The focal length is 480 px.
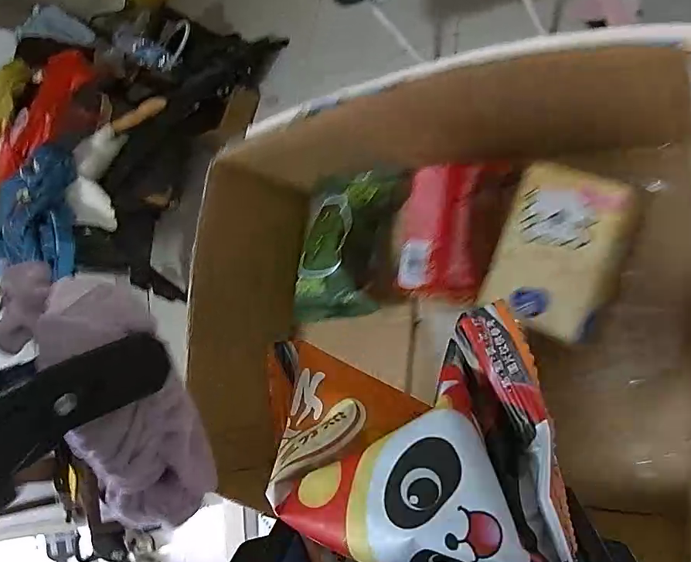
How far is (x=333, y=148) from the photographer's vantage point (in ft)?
1.118

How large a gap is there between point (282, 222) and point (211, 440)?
190 millimetres

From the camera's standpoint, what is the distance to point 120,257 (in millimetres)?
1587

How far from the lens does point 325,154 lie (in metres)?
0.353

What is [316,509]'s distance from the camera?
9.1cm

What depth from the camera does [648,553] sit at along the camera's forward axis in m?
0.165

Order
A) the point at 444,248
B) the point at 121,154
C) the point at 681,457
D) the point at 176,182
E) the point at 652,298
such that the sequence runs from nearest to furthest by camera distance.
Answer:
the point at 681,457, the point at 652,298, the point at 444,248, the point at 121,154, the point at 176,182

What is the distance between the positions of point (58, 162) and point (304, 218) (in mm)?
1221

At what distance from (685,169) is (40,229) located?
1.444 metres

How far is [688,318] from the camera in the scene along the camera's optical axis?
0.226m

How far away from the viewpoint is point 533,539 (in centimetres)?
7.9

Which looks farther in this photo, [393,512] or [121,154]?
[121,154]

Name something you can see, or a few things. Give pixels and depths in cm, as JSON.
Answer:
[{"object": "panda snack bag", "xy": [436, 492], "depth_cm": 8.2}]

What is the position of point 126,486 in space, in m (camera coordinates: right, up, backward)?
(-0.076, -0.063, -0.137)

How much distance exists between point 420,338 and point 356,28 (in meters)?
1.497

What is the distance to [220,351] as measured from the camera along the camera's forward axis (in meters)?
0.359

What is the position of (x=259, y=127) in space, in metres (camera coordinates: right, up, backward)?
(-0.101, 0.174, -0.514)

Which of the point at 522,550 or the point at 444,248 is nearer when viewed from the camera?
the point at 522,550
